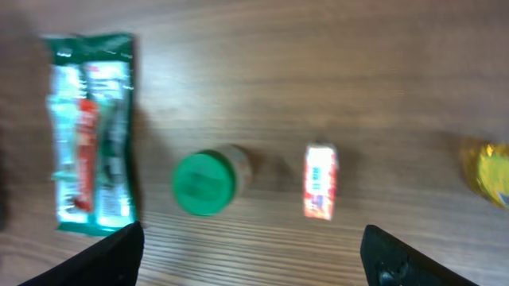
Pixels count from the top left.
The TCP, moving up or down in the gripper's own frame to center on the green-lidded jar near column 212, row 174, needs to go 62 millimetres down.
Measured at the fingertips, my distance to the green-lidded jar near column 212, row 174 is 162 millimetres.
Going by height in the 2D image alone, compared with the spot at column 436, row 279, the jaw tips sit higher.
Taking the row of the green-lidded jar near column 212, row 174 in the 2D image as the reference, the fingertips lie below it.
